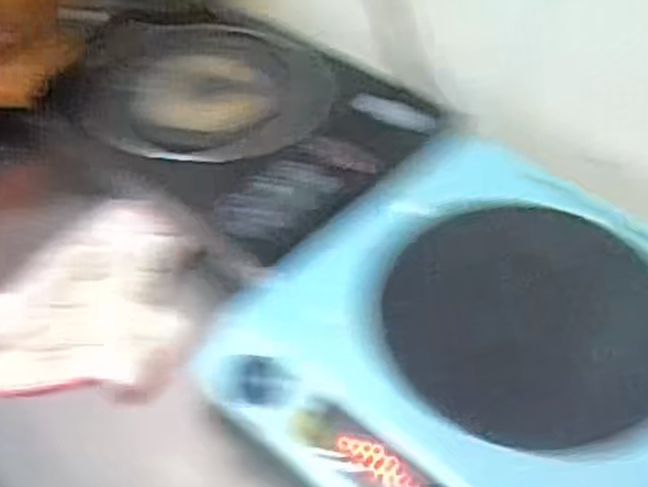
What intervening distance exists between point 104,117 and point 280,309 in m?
0.324

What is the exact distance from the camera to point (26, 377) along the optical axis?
0.645m

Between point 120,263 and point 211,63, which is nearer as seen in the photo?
point 120,263

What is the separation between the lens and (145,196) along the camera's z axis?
789 millimetres

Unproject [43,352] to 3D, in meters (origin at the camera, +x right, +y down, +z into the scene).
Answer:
(-0.234, 0.090, 0.660)

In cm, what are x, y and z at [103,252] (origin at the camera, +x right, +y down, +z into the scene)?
(-20.1, 0.8, 73.4)

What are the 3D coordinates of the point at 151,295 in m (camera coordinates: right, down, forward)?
(-0.154, 0.046, 0.716)

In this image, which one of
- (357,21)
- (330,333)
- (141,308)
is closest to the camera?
(330,333)

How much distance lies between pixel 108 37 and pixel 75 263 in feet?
0.990

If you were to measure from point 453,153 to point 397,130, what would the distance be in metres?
0.066

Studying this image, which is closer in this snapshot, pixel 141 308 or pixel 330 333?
pixel 330 333

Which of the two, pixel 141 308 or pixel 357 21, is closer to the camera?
pixel 141 308

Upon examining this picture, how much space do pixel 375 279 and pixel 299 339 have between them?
0.077 m

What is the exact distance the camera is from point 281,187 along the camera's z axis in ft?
2.386

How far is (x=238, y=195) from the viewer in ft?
2.349

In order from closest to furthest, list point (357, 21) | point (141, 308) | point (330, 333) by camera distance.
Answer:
point (330, 333) → point (141, 308) → point (357, 21)

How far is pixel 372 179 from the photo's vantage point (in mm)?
742

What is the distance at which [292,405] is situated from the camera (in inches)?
23.30

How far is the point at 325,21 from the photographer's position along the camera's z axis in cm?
87.8

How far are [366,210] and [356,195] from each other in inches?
1.12

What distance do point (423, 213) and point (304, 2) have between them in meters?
0.322

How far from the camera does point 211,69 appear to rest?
89.4cm

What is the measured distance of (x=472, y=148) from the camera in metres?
0.769
